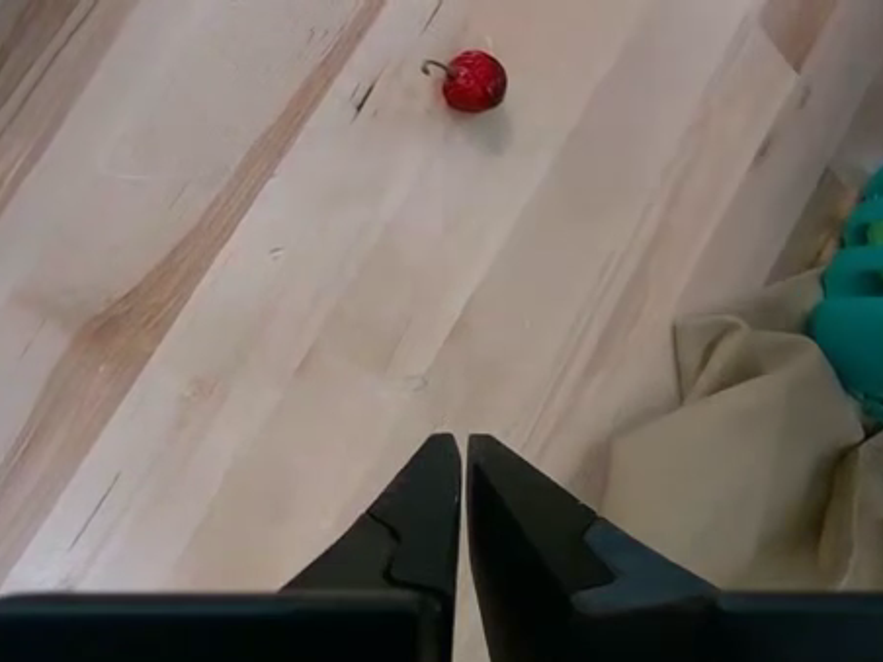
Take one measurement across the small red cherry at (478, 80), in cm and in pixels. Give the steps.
Physical size ≈ 2.3 cm
Edges: (441, 89), (504, 74)
Size in pixels = sqrt((504 - 441)^2 + (89 - 74)^2) = 65 px
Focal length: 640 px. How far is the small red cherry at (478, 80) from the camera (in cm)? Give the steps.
Depth = focal length * physical size / size in pixels = 640 * 2.3 / 65 = 22.6 cm
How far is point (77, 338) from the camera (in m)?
0.196
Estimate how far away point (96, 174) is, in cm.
19.3
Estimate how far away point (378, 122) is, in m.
0.227
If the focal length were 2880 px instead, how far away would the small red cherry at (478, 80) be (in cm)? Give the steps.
Depth = focal length * physical size / size in pixels = 2880 * 2.3 / 65 = 101.9 cm
